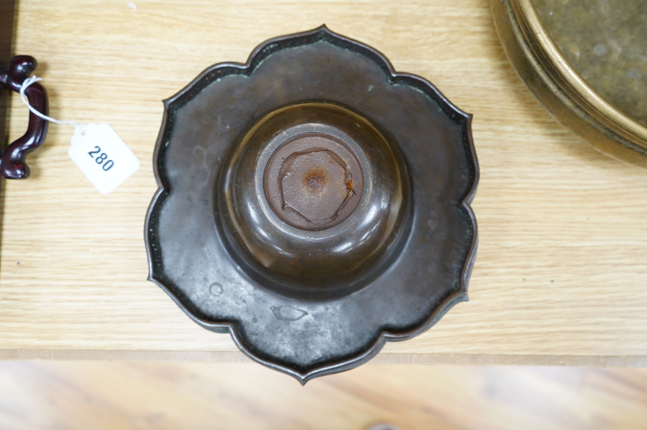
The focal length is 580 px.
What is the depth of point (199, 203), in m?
0.33
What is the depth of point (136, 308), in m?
0.37
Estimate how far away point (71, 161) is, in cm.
37.8
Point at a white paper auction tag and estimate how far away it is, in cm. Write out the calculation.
Pixel: (102, 156)
Endpoints: (75, 126), (124, 180)
Span in the image = sqrt((124 - 75)^2 + (180 - 126)^2) = 73 px
Actual span: about 4.7 cm
Depth = focal length * actual span / span in the image = 580 * 4.7 / 73 = 37.3 cm
